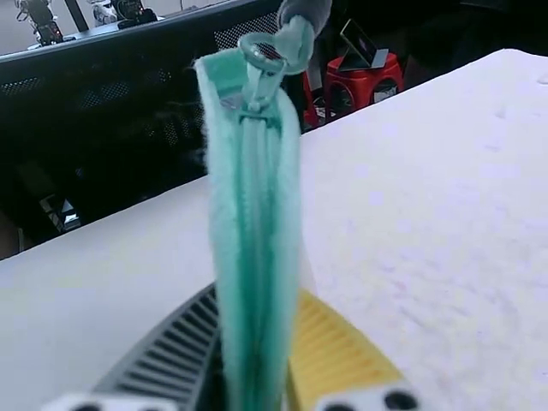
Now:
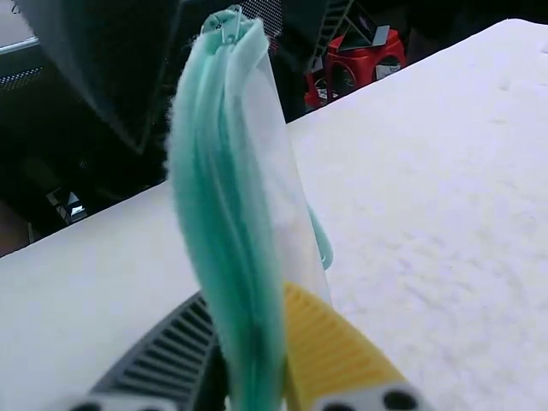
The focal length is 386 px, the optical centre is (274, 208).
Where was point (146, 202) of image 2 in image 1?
[143, 213]
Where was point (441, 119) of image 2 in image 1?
[438, 144]
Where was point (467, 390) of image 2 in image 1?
out of view
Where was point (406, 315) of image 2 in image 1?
[400, 338]
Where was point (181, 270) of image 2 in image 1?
[175, 283]
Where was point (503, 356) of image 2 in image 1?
[497, 383]
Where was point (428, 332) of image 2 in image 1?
[422, 356]
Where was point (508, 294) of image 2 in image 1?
[502, 320]
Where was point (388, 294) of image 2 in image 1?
[382, 315]
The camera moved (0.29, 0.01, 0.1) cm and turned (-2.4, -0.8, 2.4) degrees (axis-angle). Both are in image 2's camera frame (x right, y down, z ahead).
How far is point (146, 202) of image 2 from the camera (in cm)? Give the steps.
Match in image 1: (143, 213)
Lens distortion: small
With the camera's turn undone = (143, 213) rotated by (2.4, 0.8, -2.4) degrees = (149, 202)
Parallax in x = 149 - 146 = 3 px, too small to triangulate
Estimated depth ≈ 46.8 cm
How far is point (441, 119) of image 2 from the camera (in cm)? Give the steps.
Match in image 1: (438, 144)
Lens distortion: small
With the camera's turn undone = (438, 144) rotated by (2.4, 0.8, -2.4) degrees = (443, 120)
Parallax in x = 443 - 441 = 2 px, too small to triangulate
Estimated depth ≈ 43.6 cm
